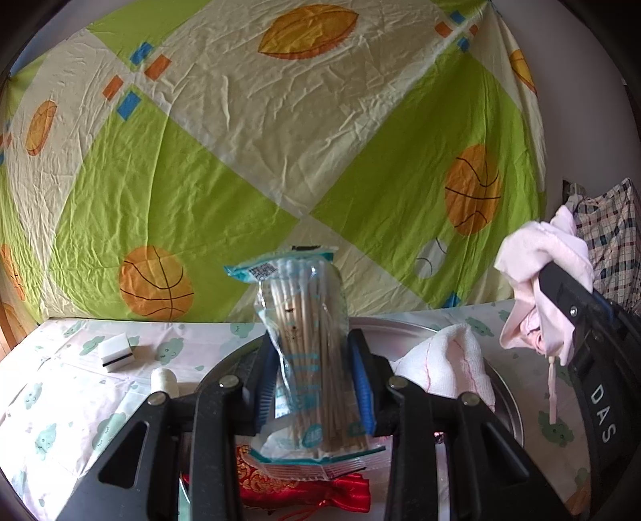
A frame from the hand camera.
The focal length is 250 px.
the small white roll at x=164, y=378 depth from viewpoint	22.2 cm
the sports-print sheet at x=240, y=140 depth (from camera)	27.1 cm
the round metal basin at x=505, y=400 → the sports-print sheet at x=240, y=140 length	39.5 cm
